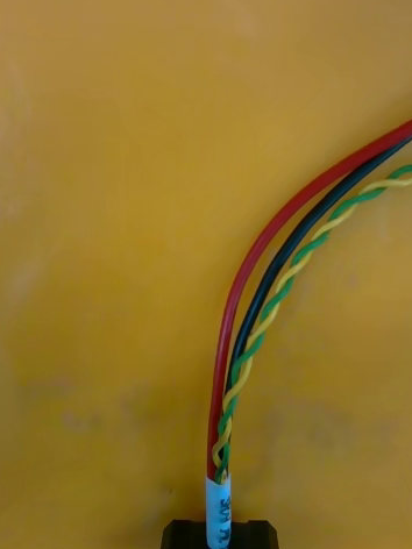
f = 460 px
The depth of the point at x=59, y=533 is 0.100 m.
Along the camera's viewing axis, the point at x=144, y=413 is 0.088 m out.
The point at x=211, y=476 and the point at x=357, y=514 are 0.042 m apart.
The camera is separated from the point at x=400, y=118 by 0.069 m.
From the viewpoint of this photo, the point at x=211, y=476 is 0.089 m away.
In the real scene, the point at x=400, y=118 and the point at x=144, y=413 are separated by 0.067 m, point to point.
The distance separating the point at x=355, y=353 and the point at x=59, y=533 is roughly 0.077 m.
